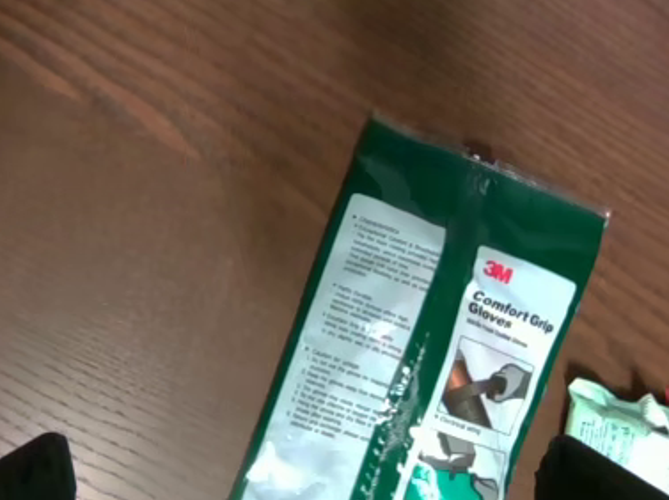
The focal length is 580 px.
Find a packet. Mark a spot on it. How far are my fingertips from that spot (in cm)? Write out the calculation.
Where the fingertips would meet: pixel (295, 468), depth ≈ 9.5 cm
Packet: pixel (456, 257), depth ≈ 28.9 cm
Ahead = object depth - fingertip depth = 28.9 - 9.5 = 19.4 cm
Right of the fingertips ≈ 7.9 cm
Down from the fingertips ≈ -3.7 cm
Total distance = √(ahead² + right² + down²) = √(19.4² + 7.9² + (-3.7)²) = 21.3 cm
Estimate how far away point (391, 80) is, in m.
0.303
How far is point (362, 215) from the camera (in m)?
0.289
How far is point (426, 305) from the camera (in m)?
0.284
